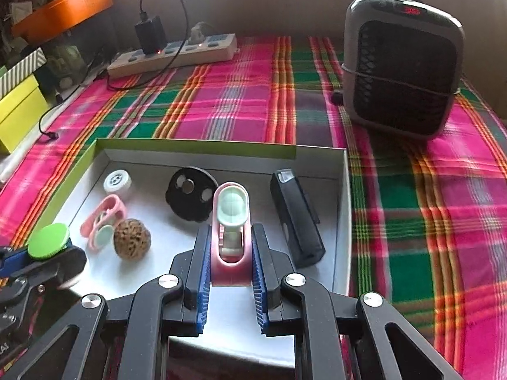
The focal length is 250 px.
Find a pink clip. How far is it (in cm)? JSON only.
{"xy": [233, 268], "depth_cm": 10.3}
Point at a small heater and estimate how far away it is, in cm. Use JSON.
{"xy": [402, 65], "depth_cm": 16.6}
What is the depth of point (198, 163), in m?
0.227
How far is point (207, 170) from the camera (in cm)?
23.0
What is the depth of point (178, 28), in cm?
52.1
